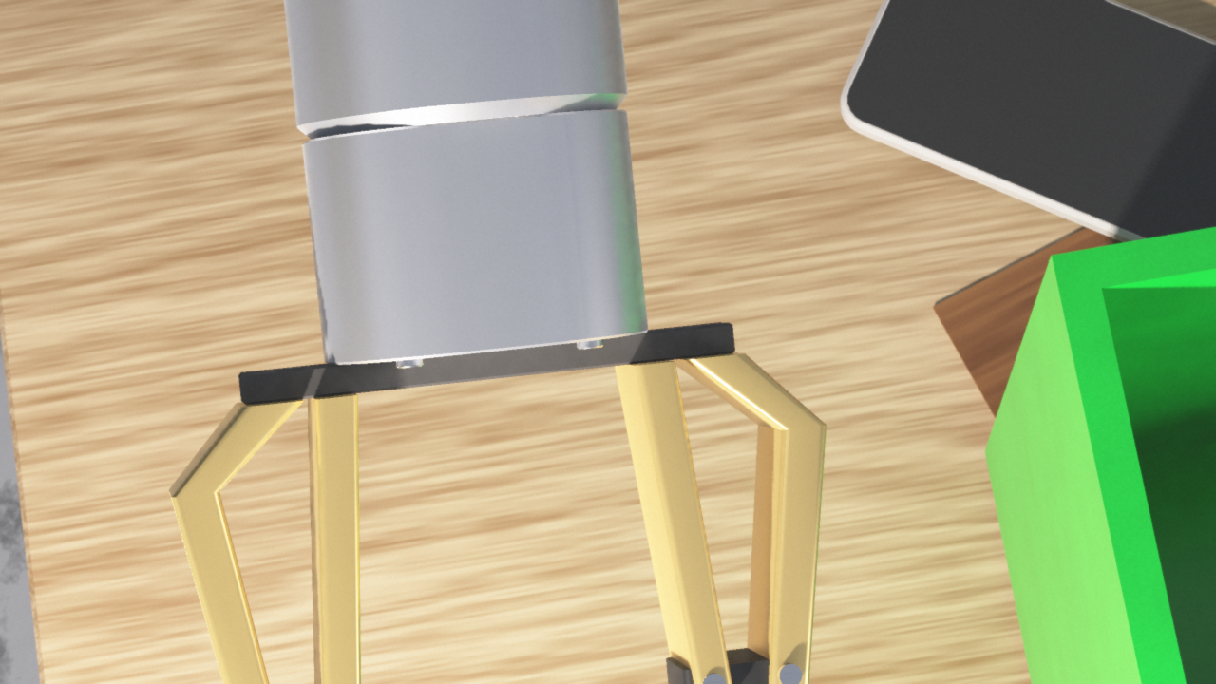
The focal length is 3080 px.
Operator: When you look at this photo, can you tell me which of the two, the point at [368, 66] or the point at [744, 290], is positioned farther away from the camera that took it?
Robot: the point at [744, 290]
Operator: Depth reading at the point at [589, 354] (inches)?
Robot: 23.3 inches
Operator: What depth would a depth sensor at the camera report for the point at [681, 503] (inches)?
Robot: 23.1 inches
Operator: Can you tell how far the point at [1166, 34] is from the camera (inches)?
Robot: 38.3 inches
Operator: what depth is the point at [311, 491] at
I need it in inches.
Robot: 23.5 inches
